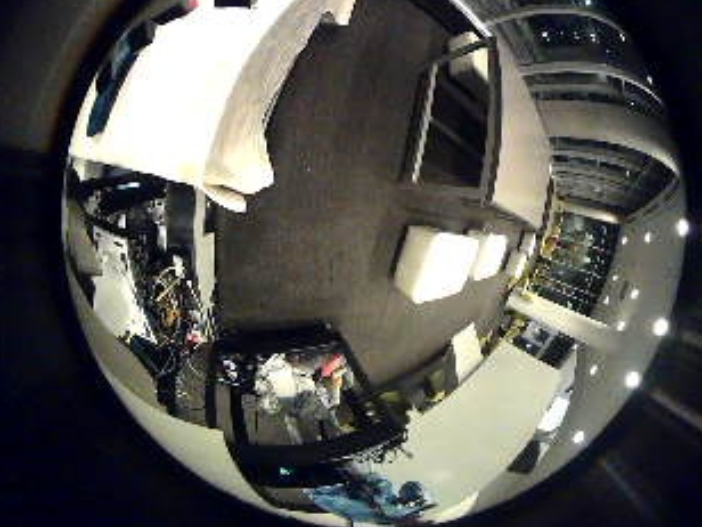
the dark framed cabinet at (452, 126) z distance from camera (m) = 1.0
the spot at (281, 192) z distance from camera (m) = 0.9
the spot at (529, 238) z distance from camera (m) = 2.7
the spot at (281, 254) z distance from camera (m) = 1.0
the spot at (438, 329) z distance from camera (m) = 2.4
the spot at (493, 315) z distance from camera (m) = 4.0
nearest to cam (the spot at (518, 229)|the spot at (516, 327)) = spot at (518, 229)
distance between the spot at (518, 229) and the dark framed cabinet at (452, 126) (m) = 3.4
